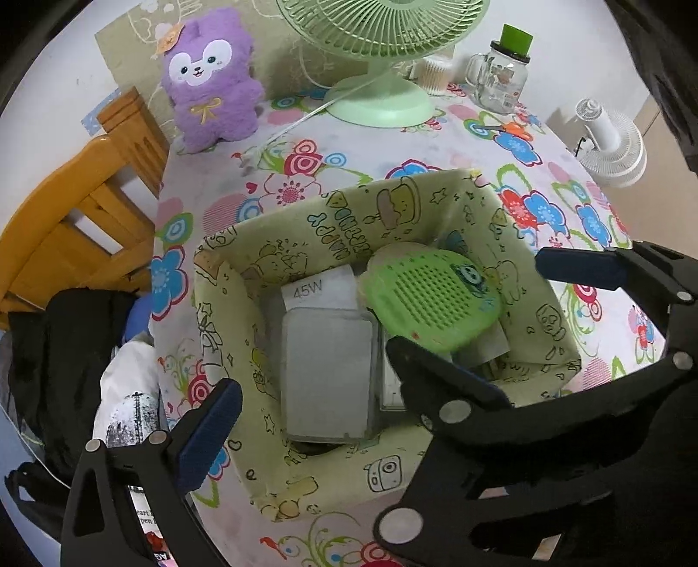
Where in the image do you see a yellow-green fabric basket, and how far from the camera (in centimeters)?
(393, 205), 16.4 centimeters

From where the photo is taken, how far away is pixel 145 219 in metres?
0.434

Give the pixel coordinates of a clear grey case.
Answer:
[327,371]

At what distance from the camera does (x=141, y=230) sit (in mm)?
434

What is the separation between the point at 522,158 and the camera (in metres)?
0.300

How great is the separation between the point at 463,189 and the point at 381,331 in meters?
0.116

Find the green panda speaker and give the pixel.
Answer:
[432,301]

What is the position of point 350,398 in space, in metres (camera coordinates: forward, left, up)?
(0.153, 0.001, -0.056)

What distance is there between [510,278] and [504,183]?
20.5 cm

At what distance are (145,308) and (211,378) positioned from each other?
61.5cm

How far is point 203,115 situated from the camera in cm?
24.9

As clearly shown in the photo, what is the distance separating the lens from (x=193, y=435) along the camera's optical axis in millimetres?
69

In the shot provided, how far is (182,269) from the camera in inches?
9.48

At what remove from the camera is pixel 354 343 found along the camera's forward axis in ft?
0.511

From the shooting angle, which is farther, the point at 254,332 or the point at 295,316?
the point at 254,332

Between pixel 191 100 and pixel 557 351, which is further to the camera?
pixel 191 100

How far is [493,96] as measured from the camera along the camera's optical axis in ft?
1.019

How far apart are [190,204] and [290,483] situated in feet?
1.028

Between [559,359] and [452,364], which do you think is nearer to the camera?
[452,364]

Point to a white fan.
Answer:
(611, 144)

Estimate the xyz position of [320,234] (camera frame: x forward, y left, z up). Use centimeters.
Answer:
(16.5, 1.9, 4.4)
